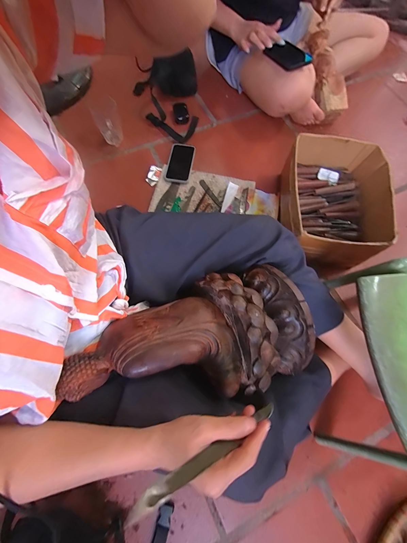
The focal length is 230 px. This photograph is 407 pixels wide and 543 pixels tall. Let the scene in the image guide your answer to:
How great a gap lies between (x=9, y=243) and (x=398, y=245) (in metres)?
0.954

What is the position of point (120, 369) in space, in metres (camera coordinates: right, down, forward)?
(-0.105, 0.123, 0.294)

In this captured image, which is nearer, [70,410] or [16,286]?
[16,286]

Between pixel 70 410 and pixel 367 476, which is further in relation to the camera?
pixel 367 476

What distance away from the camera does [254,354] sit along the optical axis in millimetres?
347

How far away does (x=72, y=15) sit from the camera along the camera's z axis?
0.599ft

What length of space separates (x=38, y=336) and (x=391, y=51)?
1699mm

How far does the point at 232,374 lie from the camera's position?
35.0 centimetres

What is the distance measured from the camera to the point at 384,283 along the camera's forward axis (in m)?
0.377

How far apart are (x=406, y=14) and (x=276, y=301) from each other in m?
1.592

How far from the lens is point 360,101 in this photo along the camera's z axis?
100.9cm

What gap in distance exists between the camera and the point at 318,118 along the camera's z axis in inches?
32.16

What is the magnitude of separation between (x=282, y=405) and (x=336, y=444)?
0.692 feet

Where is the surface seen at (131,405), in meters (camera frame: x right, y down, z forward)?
(-0.097, 0.181, 0.315)

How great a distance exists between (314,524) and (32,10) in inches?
32.10

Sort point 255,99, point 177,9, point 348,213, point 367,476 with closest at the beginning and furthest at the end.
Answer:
point 177,9 → point 367,476 → point 348,213 → point 255,99

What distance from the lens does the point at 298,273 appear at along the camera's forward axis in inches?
17.98

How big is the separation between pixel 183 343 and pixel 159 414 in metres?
0.099

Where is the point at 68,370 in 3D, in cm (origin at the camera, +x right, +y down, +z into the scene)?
(-17.1, 12.6, 29.7)

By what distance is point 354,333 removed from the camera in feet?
1.526

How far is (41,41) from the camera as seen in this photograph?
0.190m

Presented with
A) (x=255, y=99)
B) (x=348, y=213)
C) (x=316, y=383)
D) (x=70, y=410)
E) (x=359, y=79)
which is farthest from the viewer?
(x=359, y=79)

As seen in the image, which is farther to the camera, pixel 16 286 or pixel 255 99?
pixel 255 99
